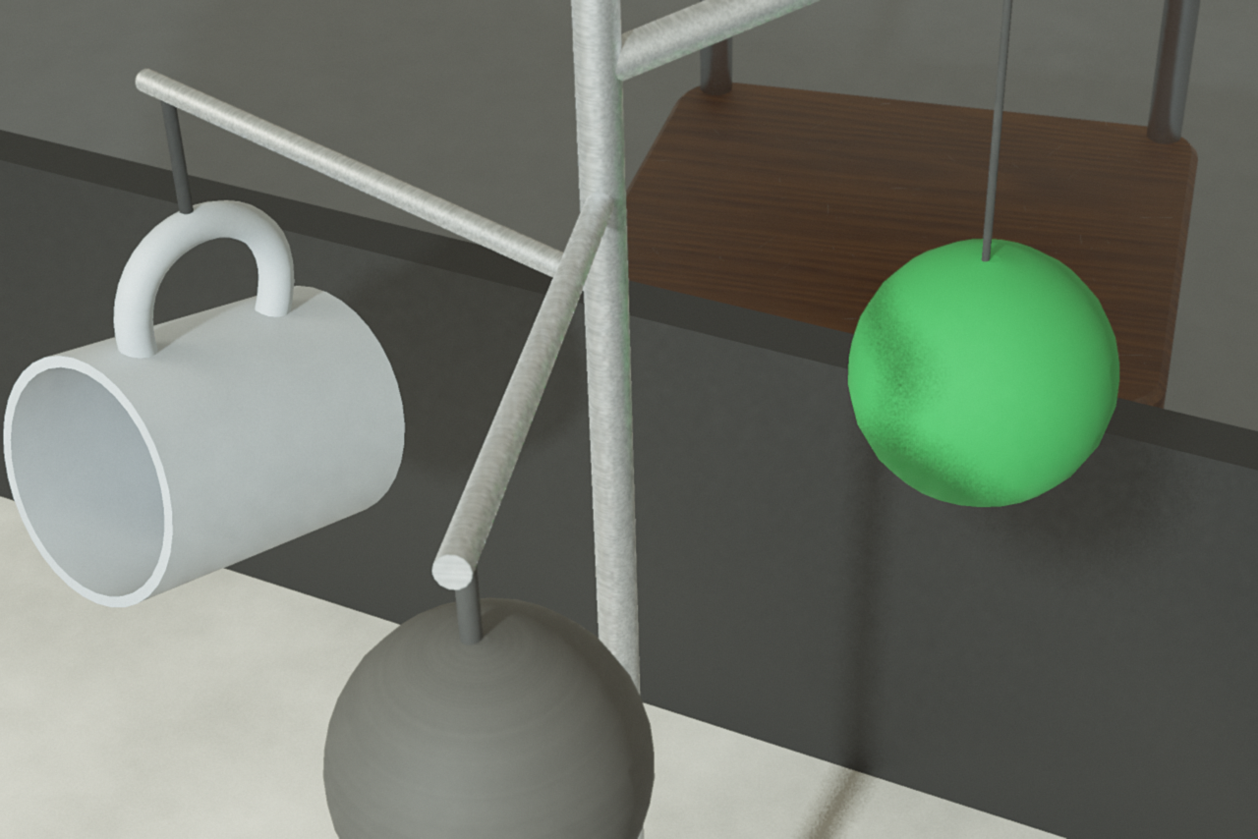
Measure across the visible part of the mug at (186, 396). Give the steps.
Actual size ≈ 8.9 cm
Edge pixels: (130, 259), (252, 555)
Size in the image = √((252 − 130)² + (555 − 259)²) = 320 px
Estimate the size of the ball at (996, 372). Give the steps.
Actual size ≈ 6.5 cm
Edge pixels: (848, 372), (1118, 372)
Size in the image = 1118 − 848 = 270 px
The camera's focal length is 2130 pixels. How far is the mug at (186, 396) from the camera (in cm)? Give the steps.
Depth = focal length × actual size ÷ size in the image = 2130 × 8.9 ÷ 320 = 59.2 cm
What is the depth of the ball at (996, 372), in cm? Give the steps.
Depth = focal length × actual size ÷ size in the image = 2130 × 6.5 ÷ 270 = 51.3 cm
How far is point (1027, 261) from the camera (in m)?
0.513
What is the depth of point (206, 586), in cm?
89.0
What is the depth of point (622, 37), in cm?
43.9
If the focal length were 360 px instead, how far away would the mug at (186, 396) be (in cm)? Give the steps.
Depth = focal length × actual size ÷ size in the image = 360 × 8.9 ÷ 320 = 10.0 cm
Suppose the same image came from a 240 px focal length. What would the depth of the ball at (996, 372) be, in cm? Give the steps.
Depth = focal length × actual size ÷ size in the image = 240 × 6.5 ÷ 270 = 5.8 cm
